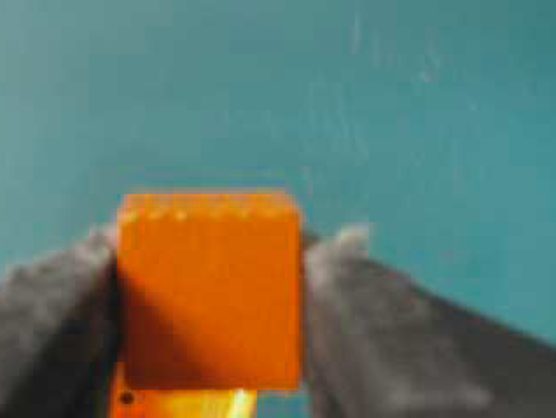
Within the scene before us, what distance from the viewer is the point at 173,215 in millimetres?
136

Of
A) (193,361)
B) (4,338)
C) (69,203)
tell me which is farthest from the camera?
(69,203)

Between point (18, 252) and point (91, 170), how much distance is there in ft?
0.103

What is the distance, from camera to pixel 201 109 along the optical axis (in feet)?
1.085

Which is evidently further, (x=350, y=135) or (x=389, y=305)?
(x=350, y=135)

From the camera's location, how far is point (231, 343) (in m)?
0.139

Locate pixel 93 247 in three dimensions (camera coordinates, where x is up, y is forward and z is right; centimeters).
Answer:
(-0.5, 13.5, -2.2)

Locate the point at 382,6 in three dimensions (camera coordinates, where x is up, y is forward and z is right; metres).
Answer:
(0.061, 0.345, 0.031)

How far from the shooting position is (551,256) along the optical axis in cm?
33.5

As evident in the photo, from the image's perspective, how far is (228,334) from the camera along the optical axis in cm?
13.9

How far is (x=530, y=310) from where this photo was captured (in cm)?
33.0

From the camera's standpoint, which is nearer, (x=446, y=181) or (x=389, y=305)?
(x=389, y=305)

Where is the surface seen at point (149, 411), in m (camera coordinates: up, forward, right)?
(-0.053, 0.296, -0.034)

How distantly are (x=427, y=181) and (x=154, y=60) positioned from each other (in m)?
0.087

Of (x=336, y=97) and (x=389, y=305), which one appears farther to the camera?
(x=336, y=97)

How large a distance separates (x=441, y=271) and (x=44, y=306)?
9.12 inches

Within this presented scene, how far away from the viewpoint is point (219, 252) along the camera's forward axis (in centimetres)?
13.7

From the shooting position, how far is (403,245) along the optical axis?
0.329 meters

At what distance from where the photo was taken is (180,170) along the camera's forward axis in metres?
0.326

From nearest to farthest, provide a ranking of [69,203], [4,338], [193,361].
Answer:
[4,338] < [193,361] < [69,203]

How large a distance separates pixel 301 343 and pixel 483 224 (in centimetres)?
20.3

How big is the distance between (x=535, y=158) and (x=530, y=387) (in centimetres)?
26.0
